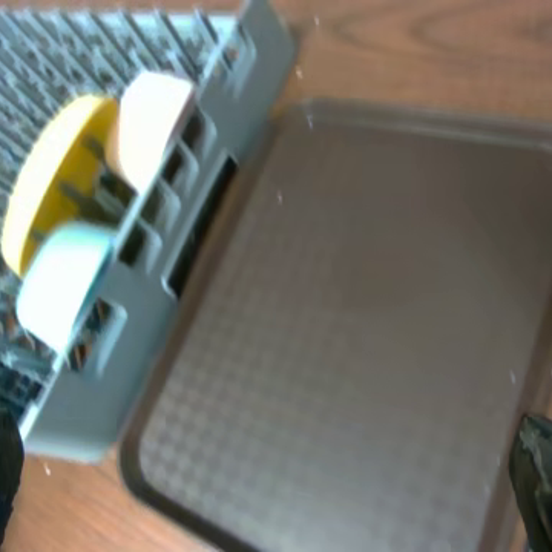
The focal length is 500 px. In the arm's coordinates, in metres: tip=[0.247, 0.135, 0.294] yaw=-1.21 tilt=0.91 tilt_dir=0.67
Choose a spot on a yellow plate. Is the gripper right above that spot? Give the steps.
Yellow plate: at (60, 169)
Going straight down, the gripper lands at: (412, 487)
Offset right in the image ≈ -0.231 m
Offset up in the image ≈ 0.230 m
Image right, in the arm's axes = (cos(yaw), sin(yaw)) = (cos(-1.21), sin(-1.21)) = (0.353, -0.936)
Image up, in the arm's axes = (-sin(yaw), cos(yaw)) = (0.936, 0.353)
Move = offset right * image right + offset up * image up = -0.231 * (0.353, -0.936) + 0.230 * (0.936, 0.353) = (0.134, 0.297) m
Target = tip + move = (0.247, 0.135) + (0.134, 0.297) = (0.381, 0.432) m
Distance to move = sqrt(0.134^2 + 0.297^2) = 0.326 m
Lined up (within 0.02 m)? 0.326 >= 0.02, so no
